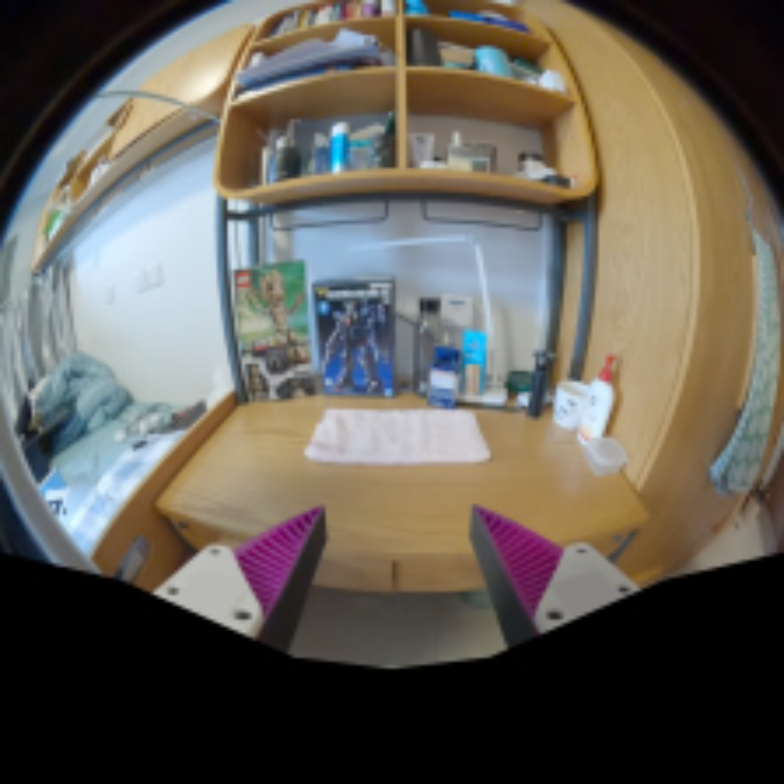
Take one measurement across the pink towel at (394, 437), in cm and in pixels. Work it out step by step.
Physical span ~ 34.5 cm
Opposite edges: (316, 437), (481, 437)
Span in pixels = 481 - 316 = 165 px
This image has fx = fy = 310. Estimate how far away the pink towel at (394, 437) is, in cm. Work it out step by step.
Depth = focal length * physical span / span in pixels = 310 * 34.5 / 165 = 64.8 cm
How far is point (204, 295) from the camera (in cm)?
89.7
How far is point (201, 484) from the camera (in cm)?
48.3
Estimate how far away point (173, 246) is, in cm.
81.8
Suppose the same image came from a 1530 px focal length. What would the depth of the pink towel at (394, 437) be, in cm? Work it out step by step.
Depth = focal length * physical span / span in pixels = 1530 * 34.5 / 165 = 319.9 cm
